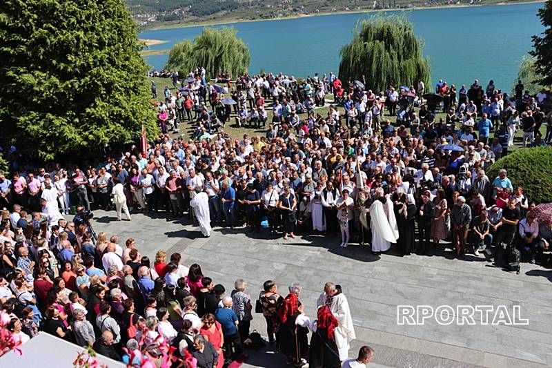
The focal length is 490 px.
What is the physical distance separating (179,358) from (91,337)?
186 cm

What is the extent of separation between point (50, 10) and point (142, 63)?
376 cm

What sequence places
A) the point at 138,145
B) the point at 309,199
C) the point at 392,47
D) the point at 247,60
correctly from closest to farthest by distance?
the point at 309,199
the point at 138,145
the point at 392,47
the point at 247,60

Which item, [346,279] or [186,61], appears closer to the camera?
[346,279]

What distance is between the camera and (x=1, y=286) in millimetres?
8531

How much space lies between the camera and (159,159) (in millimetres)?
15969

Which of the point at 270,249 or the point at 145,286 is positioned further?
the point at 270,249

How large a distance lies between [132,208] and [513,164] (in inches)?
434

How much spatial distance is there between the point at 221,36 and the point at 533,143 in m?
28.5

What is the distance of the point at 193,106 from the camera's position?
83.8ft

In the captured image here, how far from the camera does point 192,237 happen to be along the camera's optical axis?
13094 mm

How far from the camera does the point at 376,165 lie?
1346cm

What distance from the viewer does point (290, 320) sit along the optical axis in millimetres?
7367

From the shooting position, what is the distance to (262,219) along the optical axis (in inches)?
507

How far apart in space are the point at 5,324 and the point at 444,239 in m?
8.95

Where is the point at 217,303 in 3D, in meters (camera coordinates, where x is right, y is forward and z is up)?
(-0.92, 7.70, -1.88)

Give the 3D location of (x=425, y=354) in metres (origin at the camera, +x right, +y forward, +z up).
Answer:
(2.39, 7.79, -2.72)

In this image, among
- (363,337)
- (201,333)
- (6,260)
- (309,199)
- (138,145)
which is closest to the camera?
(201,333)

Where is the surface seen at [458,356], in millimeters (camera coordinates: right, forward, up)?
(2877, 7684, -2719)

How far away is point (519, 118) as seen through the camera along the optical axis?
60.4 ft

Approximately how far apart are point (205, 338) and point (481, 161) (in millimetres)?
8822

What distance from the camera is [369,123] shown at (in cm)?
2053

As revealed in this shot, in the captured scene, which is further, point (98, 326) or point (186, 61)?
point (186, 61)
